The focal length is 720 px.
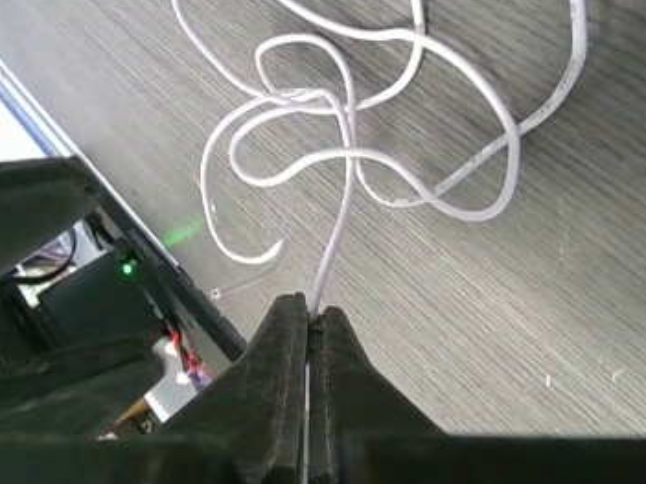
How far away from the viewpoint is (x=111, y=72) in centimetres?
30.2

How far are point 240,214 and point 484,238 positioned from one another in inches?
5.22

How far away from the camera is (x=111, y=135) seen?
360 millimetres

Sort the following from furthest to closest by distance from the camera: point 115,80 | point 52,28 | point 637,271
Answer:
point 52,28, point 115,80, point 637,271

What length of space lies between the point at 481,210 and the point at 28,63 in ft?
1.20

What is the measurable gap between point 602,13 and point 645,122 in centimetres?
1.7

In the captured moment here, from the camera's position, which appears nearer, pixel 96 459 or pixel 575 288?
pixel 96 459

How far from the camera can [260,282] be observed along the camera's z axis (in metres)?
0.29

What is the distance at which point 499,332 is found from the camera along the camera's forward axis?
6.50 inches

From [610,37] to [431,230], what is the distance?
0.07 m

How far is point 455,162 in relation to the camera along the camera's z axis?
0.14 m

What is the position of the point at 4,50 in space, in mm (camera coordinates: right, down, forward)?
(-211, -127, 473)

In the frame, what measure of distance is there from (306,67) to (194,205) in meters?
0.15

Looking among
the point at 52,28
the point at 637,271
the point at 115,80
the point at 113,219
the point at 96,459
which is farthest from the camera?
the point at 113,219

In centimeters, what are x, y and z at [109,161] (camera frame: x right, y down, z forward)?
(-11.8, -4.5, 39.6)

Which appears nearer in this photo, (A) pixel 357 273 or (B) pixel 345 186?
(B) pixel 345 186

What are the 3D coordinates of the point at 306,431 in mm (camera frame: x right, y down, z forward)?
(-2, 22, 85)

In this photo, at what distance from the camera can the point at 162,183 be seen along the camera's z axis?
1.080 feet

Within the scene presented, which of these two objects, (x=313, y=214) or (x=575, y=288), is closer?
(x=575, y=288)

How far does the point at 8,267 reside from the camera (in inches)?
6.77

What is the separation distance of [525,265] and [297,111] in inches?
2.72

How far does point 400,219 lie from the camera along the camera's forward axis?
0.17 metres

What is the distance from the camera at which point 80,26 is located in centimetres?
30.2
